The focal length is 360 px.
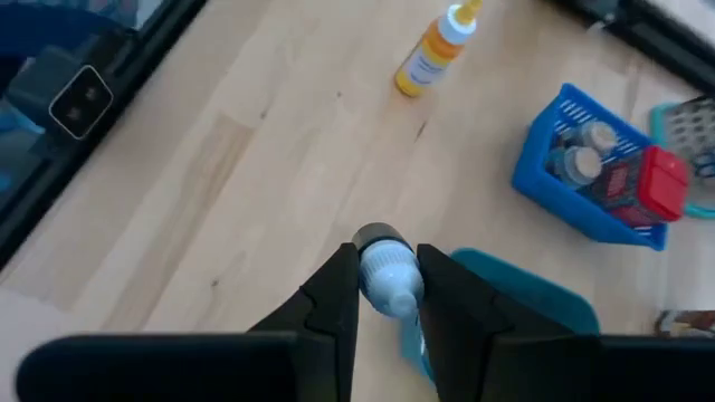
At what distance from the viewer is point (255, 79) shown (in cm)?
32.5

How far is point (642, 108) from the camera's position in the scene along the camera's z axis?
47.2 cm

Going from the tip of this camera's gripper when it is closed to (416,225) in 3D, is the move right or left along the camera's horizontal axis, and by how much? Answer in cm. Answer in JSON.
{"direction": "right", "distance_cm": 4.6}

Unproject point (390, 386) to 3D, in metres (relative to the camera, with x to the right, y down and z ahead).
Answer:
(0.029, 0.152, 0.293)

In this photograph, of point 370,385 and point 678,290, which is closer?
point 370,385

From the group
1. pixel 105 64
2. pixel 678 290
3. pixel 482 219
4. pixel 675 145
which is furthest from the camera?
pixel 675 145

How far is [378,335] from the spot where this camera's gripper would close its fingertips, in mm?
213

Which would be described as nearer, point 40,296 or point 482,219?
point 40,296

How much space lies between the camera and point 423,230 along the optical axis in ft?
1.104

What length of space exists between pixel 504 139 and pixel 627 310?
0.225m

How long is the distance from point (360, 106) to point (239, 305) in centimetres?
20.7

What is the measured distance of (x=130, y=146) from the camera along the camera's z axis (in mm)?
282

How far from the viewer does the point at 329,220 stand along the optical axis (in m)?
0.312

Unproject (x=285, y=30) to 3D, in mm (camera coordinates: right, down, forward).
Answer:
(-67, -161, 346)

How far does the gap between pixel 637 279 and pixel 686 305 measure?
7.2cm

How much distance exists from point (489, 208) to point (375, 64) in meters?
0.185

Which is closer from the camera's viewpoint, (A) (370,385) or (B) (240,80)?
(A) (370,385)

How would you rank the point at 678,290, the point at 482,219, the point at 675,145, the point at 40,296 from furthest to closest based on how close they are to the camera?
the point at 675,145
the point at 678,290
the point at 482,219
the point at 40,296

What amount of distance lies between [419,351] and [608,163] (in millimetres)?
285

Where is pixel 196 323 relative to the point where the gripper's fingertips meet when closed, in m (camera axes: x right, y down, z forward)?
(-0.127, 0.072, 0.155)

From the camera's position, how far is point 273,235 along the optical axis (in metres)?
0.296

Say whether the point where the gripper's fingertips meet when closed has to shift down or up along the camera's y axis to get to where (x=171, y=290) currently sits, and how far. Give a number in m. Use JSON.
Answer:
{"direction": "down", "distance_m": 0.049}

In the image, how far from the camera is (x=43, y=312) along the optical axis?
24.1 centimetres

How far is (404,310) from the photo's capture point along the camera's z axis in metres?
0.085

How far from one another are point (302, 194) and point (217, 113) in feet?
0.327

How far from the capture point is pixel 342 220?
0.316 metres

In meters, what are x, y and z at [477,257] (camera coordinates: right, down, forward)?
(0.095, 0.045, 0.282)
